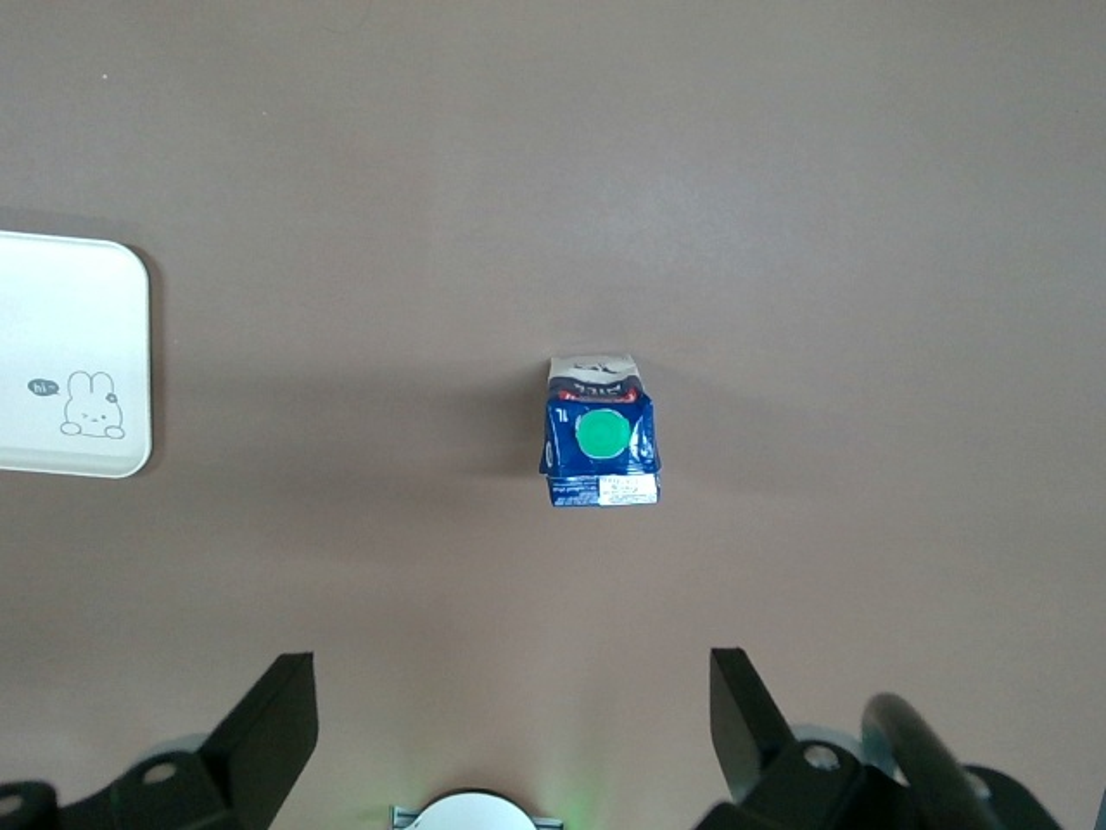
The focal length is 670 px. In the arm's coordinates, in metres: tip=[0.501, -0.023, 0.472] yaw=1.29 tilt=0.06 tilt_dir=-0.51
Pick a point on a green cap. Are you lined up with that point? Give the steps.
Green cap: at (600, 427)
Spot straight below the gripper: (543, 424)
Error right in the picture ~ 0.040 m
Error up in the picture ~ 0.000 m
Picture right, in the arm's axes = (cos(yaw), sin(yaw)) = (cos(1.29), sin(1.29)) = (0.277, 0.961)
Picture up, in the arm's axes = (-sin(yaw), cos(yaw)) = (-0.961, 0.277)
Move = error right * picture right + error up * picture up = 0.040 * (0.277, 0.961) + 0.000 * (-0.961, 0.277) = (0.011, 0.038) m
Target = tip + move = (0.501, -0.023) + (0.011, 0.038) = (0.512, 0.015) m
Distance to move = sqrt(0.011**2 + 0.038**2) = 0.040 m
Lined up (within 0.02 m)? 0.040 >= 0.02, so no
